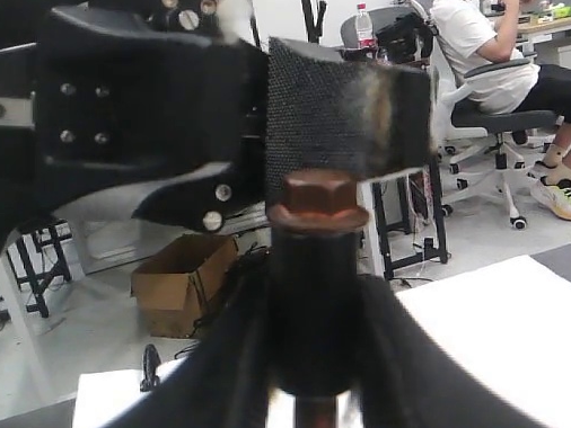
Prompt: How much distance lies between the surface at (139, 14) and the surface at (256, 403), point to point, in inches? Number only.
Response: 4.7

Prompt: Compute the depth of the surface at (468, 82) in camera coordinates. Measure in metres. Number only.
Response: 2.211

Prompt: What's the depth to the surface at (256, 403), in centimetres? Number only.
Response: 9.7

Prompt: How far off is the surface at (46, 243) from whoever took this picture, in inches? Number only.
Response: 112.5

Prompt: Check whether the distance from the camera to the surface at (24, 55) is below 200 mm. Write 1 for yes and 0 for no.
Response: 1

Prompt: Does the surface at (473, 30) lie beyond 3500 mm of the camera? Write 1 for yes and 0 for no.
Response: 0

